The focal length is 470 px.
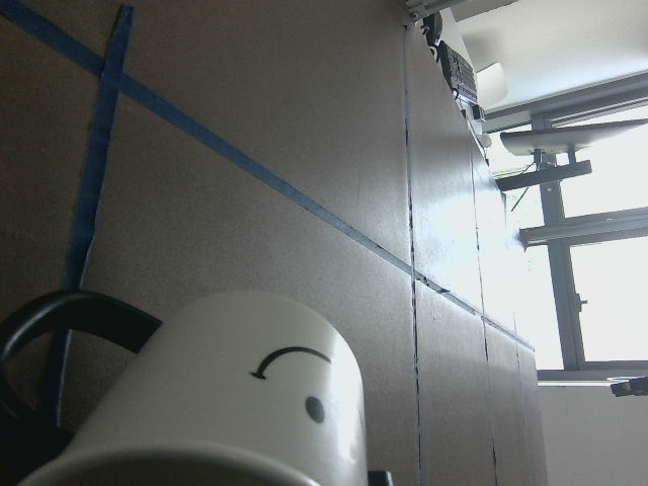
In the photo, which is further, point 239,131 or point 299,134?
point 299,134

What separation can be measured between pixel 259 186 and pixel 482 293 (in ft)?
2.22

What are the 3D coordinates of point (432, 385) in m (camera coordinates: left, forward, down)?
(-0.125, 0.545, 0.161)

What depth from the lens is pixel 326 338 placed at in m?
0.14

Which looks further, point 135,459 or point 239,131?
point 239,131

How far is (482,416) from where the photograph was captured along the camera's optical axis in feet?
2.42

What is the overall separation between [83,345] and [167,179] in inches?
3.45

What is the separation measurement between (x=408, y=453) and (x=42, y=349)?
14.83 inches

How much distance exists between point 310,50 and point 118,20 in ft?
0.65

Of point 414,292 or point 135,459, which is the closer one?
point 135,459

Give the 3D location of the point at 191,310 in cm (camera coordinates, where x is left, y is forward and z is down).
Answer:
(3.9, 14.0, 1.9)

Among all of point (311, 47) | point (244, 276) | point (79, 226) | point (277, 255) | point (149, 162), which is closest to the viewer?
point (79, 226)

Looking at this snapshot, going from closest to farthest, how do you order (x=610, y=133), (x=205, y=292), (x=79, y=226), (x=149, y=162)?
(x=79, y=226)
(x=149, y=162)
(x=205, y=292)
(x=610, y=133)

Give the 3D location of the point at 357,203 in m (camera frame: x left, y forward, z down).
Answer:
(-0.030, 0.426, -0.039)

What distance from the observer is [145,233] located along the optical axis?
0.21 m

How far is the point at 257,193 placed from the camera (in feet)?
0.96

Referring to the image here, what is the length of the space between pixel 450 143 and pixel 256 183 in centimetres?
58.8

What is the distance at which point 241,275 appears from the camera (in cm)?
26.8

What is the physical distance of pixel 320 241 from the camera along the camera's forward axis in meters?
0.35

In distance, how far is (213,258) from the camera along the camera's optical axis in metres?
0.25

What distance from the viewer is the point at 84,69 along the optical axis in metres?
0.20

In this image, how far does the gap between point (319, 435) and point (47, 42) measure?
0.18 m

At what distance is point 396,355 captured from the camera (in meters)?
0.46
